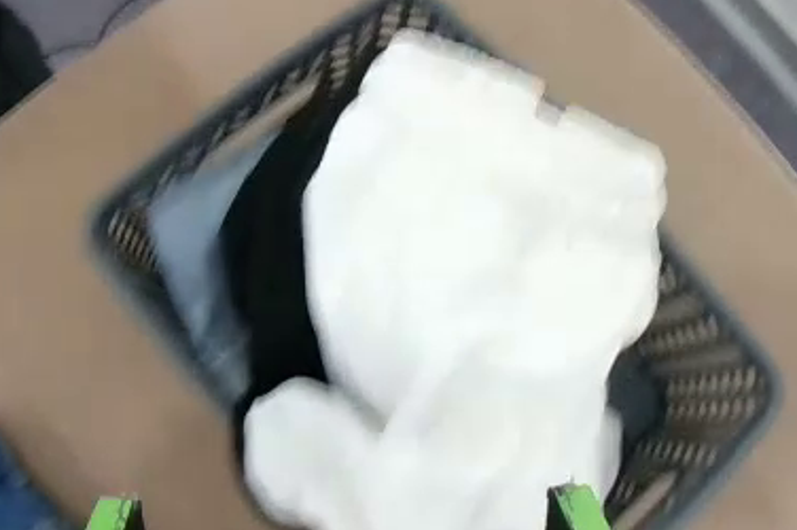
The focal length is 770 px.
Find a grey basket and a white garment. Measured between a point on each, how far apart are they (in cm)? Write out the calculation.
Grey basket: at (721, 389), depth: about 38.7 cm
White garment: at (482, 225), depth: about 25.4 cm
Gap across the image: about 18.8 cm
Depth gap = 38.7 - 25.4 = 13.3 cm
Total distance = sqrt(gap across the image^2 + depth gap^2) = sqrt(18.8^2 + 13.3^2) = 23.0 cm
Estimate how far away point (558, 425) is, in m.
0.28
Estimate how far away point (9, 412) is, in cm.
45.0
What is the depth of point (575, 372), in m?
0.26
